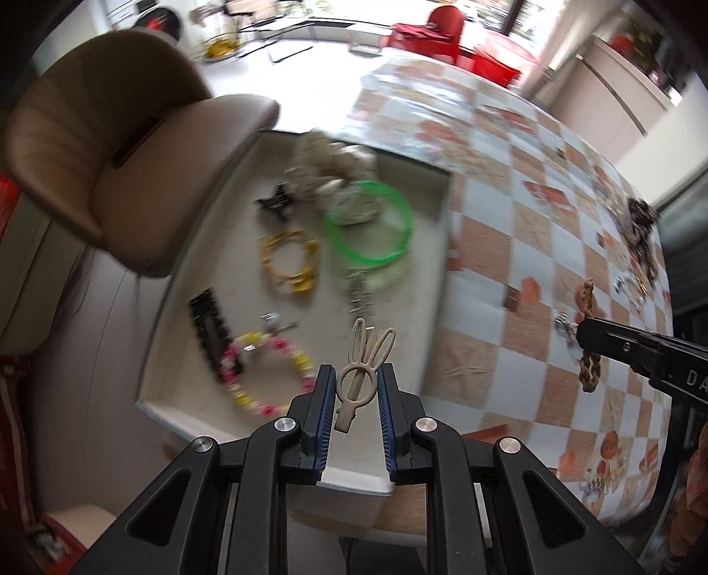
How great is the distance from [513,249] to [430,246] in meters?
0.107

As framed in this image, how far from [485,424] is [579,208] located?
0.363 metres

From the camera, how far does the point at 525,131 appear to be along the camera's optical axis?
34.3 centimetres

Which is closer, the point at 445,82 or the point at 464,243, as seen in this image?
the point at 464,243

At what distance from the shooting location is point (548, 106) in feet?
3.838

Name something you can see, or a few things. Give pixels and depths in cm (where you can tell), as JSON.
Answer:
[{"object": "yellow bracelet", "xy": [288, 266]}, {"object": "beige rabbit-ear hair clip", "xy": [361, 376], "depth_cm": 12.6}, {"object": "grey tray", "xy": [441, 246], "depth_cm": 22.5}, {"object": "green bangle", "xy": [404, 211]}, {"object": "brown chair", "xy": [111, 146]}, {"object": "black clip", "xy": [213, 332], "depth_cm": 20.3}]

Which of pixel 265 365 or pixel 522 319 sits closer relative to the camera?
pixel 265 365

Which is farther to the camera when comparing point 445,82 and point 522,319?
point 445,82

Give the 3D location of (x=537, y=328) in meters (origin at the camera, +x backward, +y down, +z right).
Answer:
(-0.243, 0.028, 0.191)

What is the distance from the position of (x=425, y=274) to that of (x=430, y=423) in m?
0.179

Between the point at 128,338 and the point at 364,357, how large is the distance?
3.332ft

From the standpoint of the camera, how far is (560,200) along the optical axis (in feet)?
1.001

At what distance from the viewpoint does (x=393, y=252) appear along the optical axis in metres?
0.245

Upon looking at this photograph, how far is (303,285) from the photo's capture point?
0.219m

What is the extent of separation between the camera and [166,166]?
40.3 centimetres

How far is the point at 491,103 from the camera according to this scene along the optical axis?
35.2cm

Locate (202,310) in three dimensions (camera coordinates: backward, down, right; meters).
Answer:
(-0.209, 0.007, -0.134)

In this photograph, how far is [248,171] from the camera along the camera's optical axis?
24.8 centimetres
